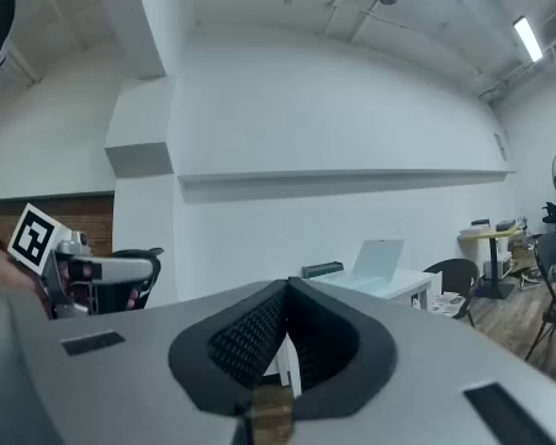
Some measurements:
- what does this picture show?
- A fisheye wrist-level view of black gripper fingers over a grey surface in a white-walled room, with another device carrying a square black-and-white marker at the left.
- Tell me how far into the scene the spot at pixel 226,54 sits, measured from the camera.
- Its depth is about 1.154 m.
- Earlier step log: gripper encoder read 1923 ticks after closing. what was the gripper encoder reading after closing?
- The encoder read 1923 ticks after closing.
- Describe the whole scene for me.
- Black textured gripper fingers sit at the bottom centre in front of a large grey surface with dark rectangular patches. At the left, a hand appears to hold a device with a black-and-white square marker. Behind are high white walls, a white table with a pale laptop-like object on it, dark chairs and a cluttered area with a yellow-topped table at the right.
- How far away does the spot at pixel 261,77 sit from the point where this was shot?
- The depth is 1.190 m.
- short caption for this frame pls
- Gripper view of a white-walled workspace
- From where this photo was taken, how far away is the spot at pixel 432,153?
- It's 1.439 m away.
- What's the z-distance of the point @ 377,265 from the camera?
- Estimated at 0.968 m.
